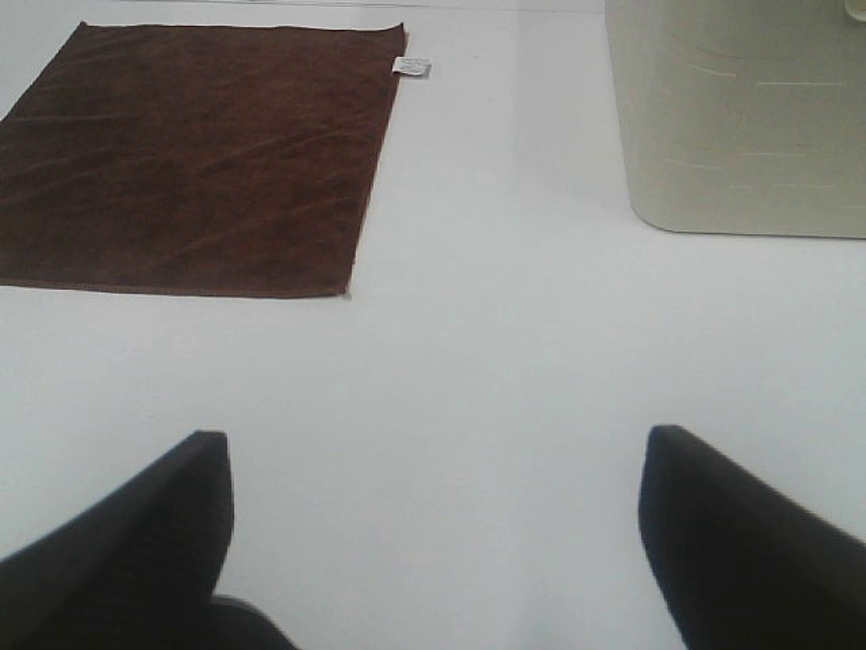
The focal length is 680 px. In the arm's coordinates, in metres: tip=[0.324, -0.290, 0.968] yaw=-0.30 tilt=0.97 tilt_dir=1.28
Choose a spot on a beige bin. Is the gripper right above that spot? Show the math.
Beige bin: pixel (740, 94)
Spot straight below the gripper: below the image
Offset right in the image ≈ 0.172 m
Offset up in the image ≈ 0.263 m
Image right, in the arm's axes = (cos(yaw), sin(yaw)) = (cos(-0.30), sin(-0.30)) = (0.955, -0.296)
Image up, in the arm's axes = (-sin(yaw), cos(yaw)) = (0.296, 0.955)
Move = offset right × image right + offset up × image up = 0.172 × (0.955, -0.296) + 0.263 × (0.296, 0.955) = (0.242, 0.200) m
Target = tip + move = (0.324, -0.290) + (0.242, 0.200) = (0.566, -0.090) m
Distance to move = √(0.242² + 0.200²) = 0.314 m
Lined up (within 0.02 m)? 0.314 ≥ 0.02, so no
